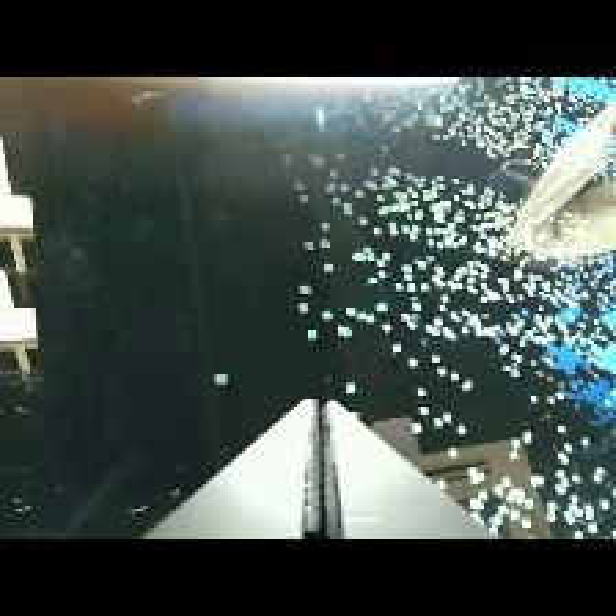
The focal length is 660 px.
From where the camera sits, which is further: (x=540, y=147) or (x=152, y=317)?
(x=540, y=147)

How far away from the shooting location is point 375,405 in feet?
1.85

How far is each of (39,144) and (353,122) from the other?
12.29 inches

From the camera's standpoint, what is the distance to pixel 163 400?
0.51m

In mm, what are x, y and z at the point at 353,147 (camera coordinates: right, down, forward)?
(68, -176, 676)

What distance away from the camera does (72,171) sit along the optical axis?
56.5cm

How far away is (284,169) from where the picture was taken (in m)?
0.64

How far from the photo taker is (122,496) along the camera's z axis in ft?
1.56

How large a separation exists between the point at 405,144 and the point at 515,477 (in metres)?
0.35

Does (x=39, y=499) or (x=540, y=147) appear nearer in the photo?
(x=39, y=499)

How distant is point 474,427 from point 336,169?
28.2 centimetres

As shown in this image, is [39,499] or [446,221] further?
[446,221]

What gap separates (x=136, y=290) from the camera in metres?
0.54

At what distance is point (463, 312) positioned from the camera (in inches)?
24.86

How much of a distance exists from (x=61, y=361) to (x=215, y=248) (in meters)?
0.16

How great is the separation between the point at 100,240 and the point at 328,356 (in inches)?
8.49

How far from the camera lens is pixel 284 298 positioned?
1.913 ft

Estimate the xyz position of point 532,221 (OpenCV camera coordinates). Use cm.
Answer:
(26.3, -10.5, 70.9)

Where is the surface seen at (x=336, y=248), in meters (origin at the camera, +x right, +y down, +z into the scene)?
(0.047, -0.066, 0.621)

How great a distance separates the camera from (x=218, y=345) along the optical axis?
54.7cm

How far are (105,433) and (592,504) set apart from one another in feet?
1.38
